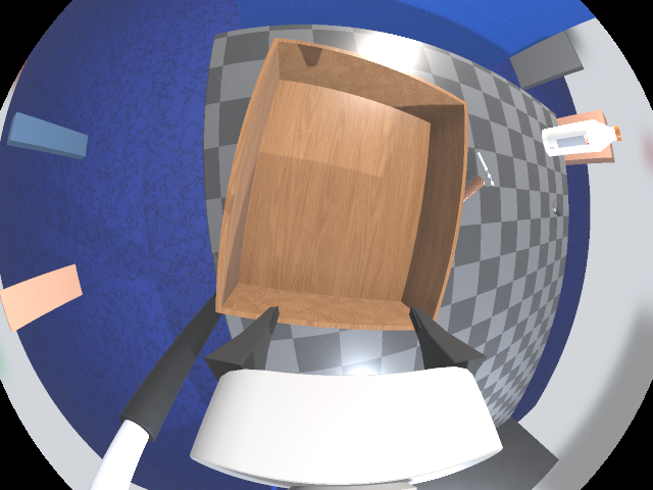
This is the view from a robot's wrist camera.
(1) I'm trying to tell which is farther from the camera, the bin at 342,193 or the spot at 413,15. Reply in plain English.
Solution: The spot at 413,15 is the more distant one.
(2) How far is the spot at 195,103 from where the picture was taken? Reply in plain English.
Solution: Somewhere near 80.8 centimeters.
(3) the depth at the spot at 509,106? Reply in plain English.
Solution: The spot at 509,106 sits about 25.7 centimeters away.
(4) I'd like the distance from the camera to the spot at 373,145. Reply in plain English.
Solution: Somewhere near 22.6 centimeters.
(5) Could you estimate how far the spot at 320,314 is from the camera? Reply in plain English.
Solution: 18.7 centimeters.
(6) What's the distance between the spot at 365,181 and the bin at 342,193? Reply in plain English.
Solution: About 3.0 centimeters.
